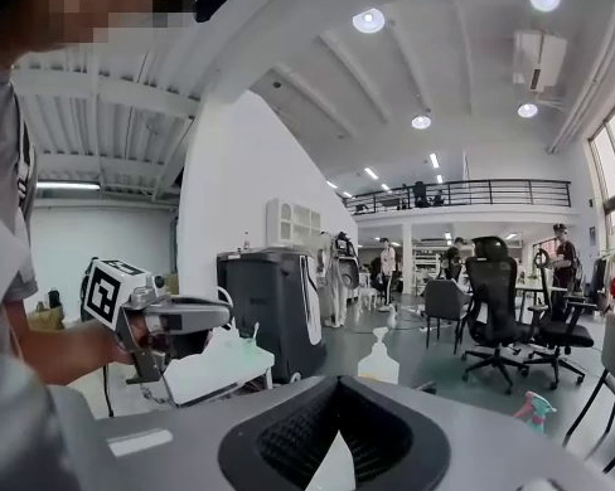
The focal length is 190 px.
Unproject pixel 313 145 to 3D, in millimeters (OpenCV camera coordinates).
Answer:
(129, -3762, 6962)

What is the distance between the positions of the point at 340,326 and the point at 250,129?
319.2 cm

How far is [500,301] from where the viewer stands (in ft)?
2.973

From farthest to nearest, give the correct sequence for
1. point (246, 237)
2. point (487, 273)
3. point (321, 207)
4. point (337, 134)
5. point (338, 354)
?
point (337, 134) → point (321, 207) → point (246, 237) → point (338, 354) → point (487, 273)

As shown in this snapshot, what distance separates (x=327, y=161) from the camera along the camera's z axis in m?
7.506

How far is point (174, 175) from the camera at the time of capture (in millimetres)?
2743

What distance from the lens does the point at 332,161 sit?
293.55 inches

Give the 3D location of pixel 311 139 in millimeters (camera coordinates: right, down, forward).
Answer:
(71, -3913, 6769)

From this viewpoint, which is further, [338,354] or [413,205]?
[413,205]

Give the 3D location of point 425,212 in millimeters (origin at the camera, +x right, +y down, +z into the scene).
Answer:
(3534, -1142, 5175)

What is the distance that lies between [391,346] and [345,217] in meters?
3.285

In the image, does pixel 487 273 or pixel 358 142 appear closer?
pixel 487 273

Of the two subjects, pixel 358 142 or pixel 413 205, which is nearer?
pixel 413 205

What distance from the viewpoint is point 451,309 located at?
146.3 centimetres

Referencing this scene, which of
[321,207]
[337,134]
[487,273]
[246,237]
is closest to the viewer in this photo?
[487,273]

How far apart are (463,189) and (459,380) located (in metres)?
5.913

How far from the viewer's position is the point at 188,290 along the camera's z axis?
1.246 metres

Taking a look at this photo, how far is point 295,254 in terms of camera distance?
4.716ft

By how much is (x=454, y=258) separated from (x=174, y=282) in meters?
4.095

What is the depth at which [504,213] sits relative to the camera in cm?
360.6

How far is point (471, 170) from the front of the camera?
15.615ft

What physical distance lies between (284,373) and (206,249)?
1.058 meters

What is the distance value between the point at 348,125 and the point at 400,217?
3622 mm
